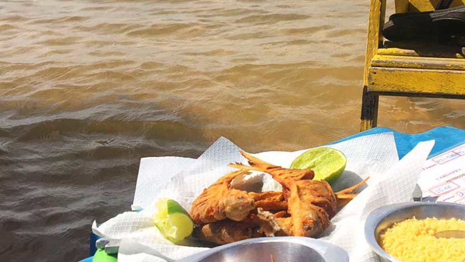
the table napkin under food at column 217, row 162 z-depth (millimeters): 1217
